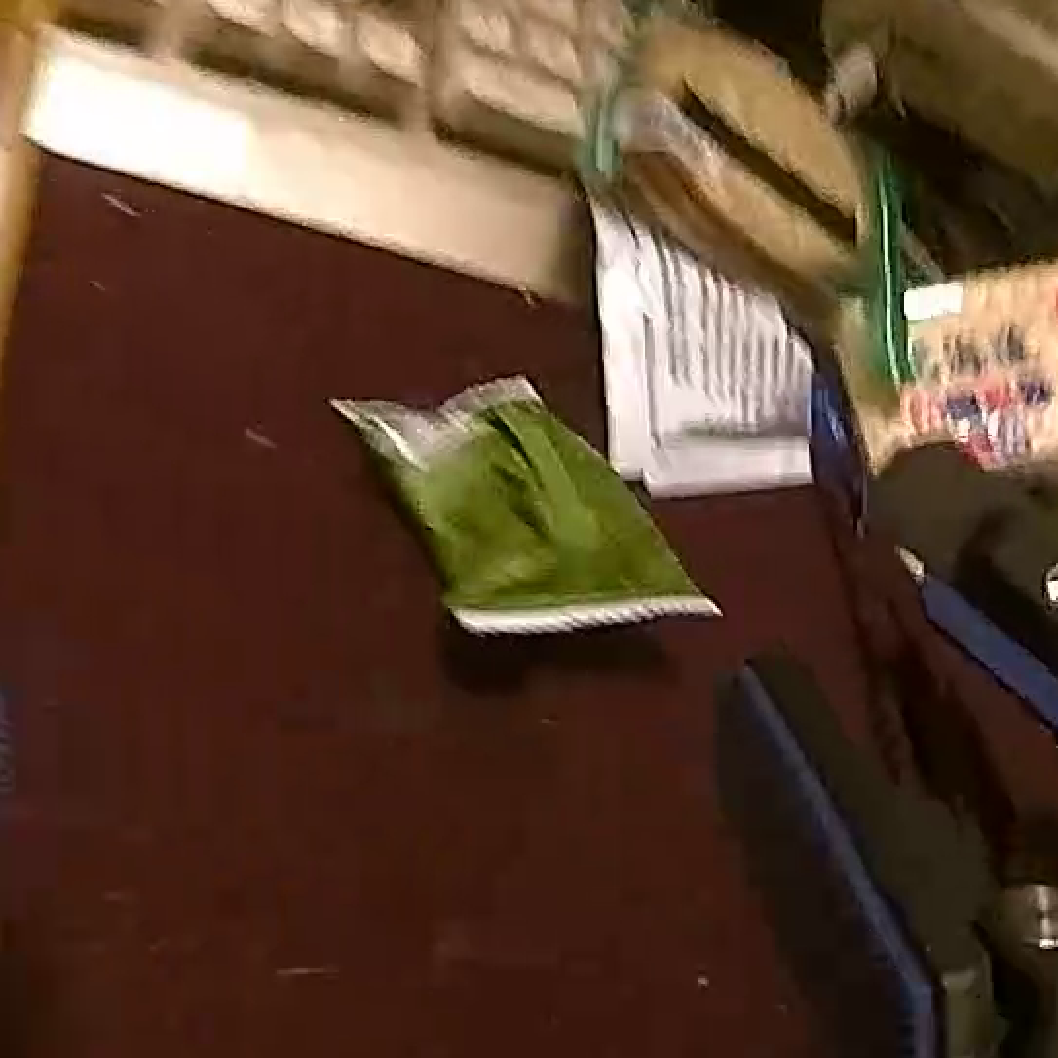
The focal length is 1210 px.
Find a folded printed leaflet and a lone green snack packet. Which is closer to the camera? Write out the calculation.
Folded printed leaflet: at (694, 349), depth ≈ 26.3 cm
Lone green snack packet: at (529, 515), depth ≈ 21.4 cm
Compare the depths: 21.4 < 26.3
Answer: lone green snack packet
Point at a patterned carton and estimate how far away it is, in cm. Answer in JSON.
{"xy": [1055, 359], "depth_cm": 26.8}
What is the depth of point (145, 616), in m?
0.19
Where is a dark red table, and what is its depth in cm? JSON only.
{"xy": [334, 1031], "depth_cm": 16.3}
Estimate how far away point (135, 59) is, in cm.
26.2
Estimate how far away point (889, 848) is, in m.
0.08
